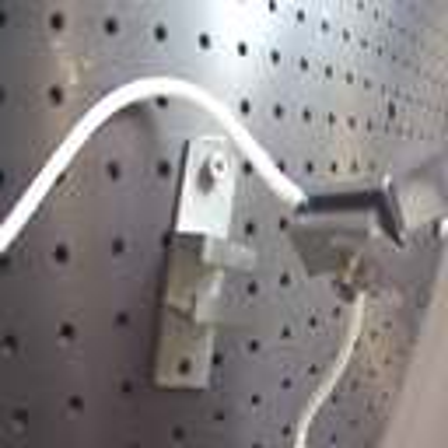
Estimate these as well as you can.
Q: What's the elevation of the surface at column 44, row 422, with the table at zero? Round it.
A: Its height is 0 cm.
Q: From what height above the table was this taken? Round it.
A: The camera is at 15 cm.
